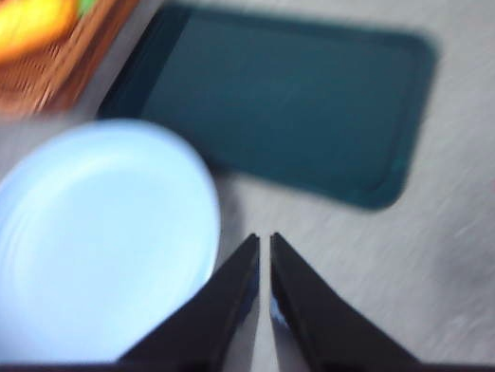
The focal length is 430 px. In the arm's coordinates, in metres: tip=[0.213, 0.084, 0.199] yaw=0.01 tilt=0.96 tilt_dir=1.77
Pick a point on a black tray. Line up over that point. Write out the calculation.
Black tray: pixel (284, 97)
Where the gripper would land: (333, 336)
Error right in the image ≈ -0.025 m
Error up in the image ≈ 0.182 m
Image right, in the arm's axes = (cos(yaw), sin(yaw)) = (cos(0.01), sin(0.01)) = (1.000, 0.010)
Image up, in the arm's axes = (-sin(yaw), cos(yaw)) = (-0.010, 1.000)
Move = error right · image right + error up · image up = -0.025 · (1.000, 0.010) + 0.182 · (-0.010, 1.000) = (-0.027, 0.182) m
Goal = tip + move = (0.213, 0.084) + (-0.027, 0.182) = (0.186, 0.266) m
Length of the move = √((-0.027)² + 0.182²) = 0.184 m
Lined up before the move (within 0.02 m)? 0.184 ≥ 0.02, so no
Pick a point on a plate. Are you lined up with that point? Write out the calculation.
Plate: pixel (85, 230)
Where the gripper would land: (333, 336)
Error right in the image ≈ -0.188 m
Error up in the image ≈ 0.081 m
Image right, in the arm's axes = (cos(yaw), sin(yaw)) = (cos(0.01), sin(0.01)) = (1.000, 0.010)
Image up, in the arm's axes = (-sin(yaw), cos(yaw)) = (-0.010, 1.000)
Move = error right · image right + error up · image up = -0.188 · (1.000, 0.010) + 0.081 · (-0.010, 1.000) = (-0.189, 0.079) m
Goal = tip + move = (0.213, 0.084) + (-0.189, 0.079) = (0.024, 0.163) m
Length of the move = √((-0.189)² + 0.079²) = 0.205 m
Lined up (within 0.02 m)? 0.205 ≥ 0.02, so no
